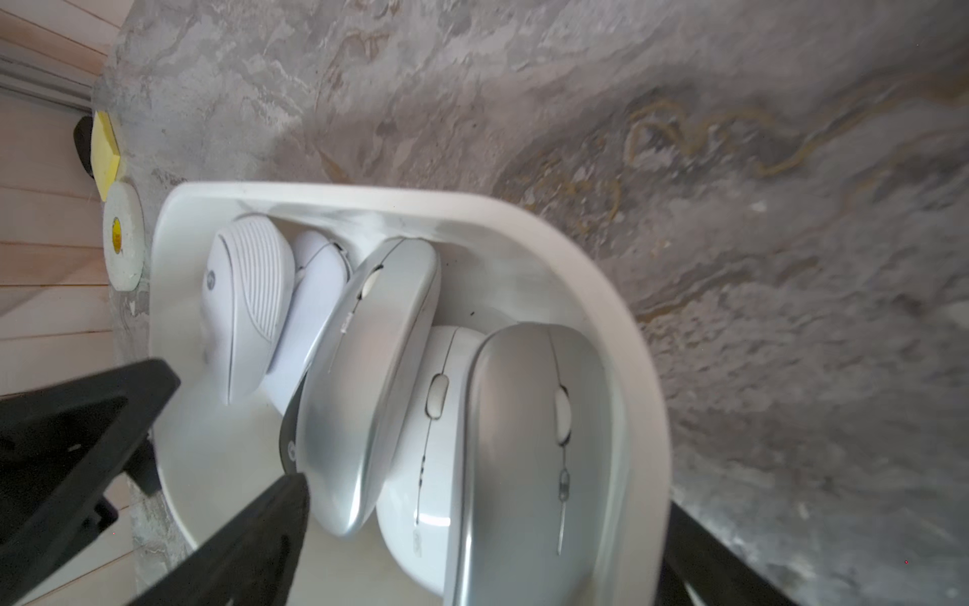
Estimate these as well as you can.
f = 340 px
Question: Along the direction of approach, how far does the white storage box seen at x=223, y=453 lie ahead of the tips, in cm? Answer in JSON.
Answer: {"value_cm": 7}

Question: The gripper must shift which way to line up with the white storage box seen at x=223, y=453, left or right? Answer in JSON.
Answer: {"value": "left"}

